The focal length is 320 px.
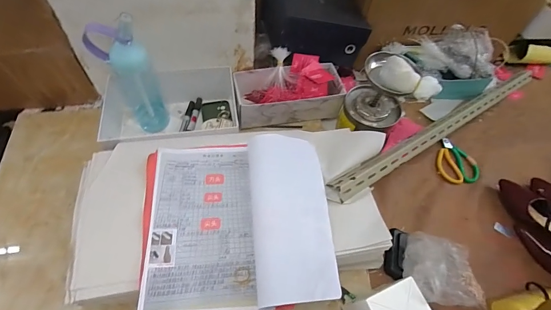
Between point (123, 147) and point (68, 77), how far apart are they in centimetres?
36.9

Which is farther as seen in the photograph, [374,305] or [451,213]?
[451,213]

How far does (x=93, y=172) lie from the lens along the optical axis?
61.8cm

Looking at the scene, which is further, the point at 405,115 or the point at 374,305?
the point at 405,115

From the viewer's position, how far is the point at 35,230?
657 millimetres

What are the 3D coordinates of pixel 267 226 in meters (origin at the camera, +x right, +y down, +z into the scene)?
(-0.014, 0.122, 0.549)

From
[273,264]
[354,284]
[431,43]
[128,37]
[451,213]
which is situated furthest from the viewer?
[431,43]

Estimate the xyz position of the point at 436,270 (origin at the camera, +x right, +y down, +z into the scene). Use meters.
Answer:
(0.283, 0.203, 0.576)

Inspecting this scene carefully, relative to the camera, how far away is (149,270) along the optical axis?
528mm

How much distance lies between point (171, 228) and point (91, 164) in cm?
22.4

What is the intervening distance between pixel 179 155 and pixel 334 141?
1.067ft

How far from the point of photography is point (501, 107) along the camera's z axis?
3.373 ft

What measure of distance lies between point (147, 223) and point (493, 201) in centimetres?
81.1

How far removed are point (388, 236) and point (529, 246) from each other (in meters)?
0.439

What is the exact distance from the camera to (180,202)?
58.9cm

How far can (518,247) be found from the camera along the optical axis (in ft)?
2.467

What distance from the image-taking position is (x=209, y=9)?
675mm

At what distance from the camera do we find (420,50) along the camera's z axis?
97.0 cm

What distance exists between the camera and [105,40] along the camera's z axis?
61.0 centimetres

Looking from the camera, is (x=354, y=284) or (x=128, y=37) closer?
(x=128, y=37)

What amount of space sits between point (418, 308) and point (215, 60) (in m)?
0.667

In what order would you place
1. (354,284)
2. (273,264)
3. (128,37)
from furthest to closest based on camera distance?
(354,284)
(128,37)
(273,264)

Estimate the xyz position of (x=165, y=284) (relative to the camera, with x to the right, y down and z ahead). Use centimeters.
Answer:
(-18.2, 21.2, 52.3)
